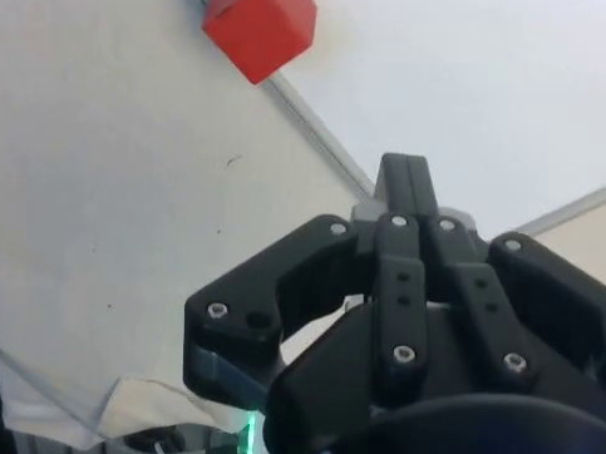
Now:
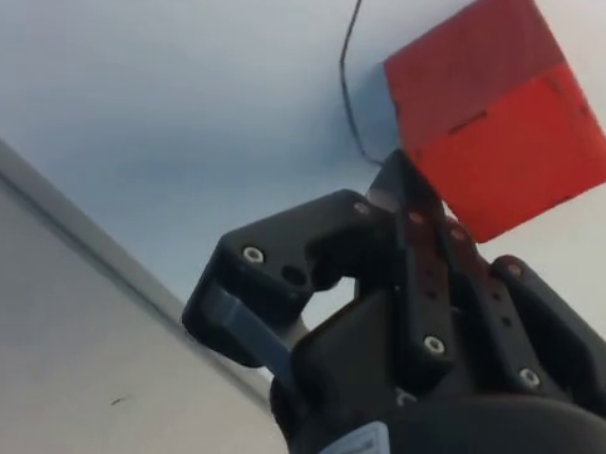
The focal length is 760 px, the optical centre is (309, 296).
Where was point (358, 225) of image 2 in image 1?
moved
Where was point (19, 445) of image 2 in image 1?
[166, 203]
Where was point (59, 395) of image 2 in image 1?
[192, 153]
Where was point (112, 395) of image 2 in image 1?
[227, 155]
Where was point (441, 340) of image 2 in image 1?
moved
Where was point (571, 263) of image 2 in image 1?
[539, 14]
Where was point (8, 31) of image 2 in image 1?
out of view
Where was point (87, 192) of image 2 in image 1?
out of view
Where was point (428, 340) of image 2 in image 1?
moved
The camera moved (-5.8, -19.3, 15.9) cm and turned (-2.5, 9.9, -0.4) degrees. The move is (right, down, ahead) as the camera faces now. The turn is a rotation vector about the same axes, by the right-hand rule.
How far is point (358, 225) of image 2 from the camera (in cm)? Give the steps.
In image 1: it moved, so can't triangulate
Depth by eye ~ 18.9 cm
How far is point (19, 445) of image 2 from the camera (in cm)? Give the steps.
In image 1: (166, 203)
Lens distortion: small
Corrected for the turn = (166, 203) rotated by (2.5, -9.9, 0.4) degrees = (23, 162)
Parallax in y = 162 - 445 = -283 px
Pixels from centre = 162 - 296 = -134 px
Depth = (focal length * move down - pixels from centre * move ahead) / parallax = (760 * (-19.3) - (-134) * 15.9) / (-283) = (-14668 - (-2130.6)) / (-283) = -12537.4 / (-283) = 44.3 cm
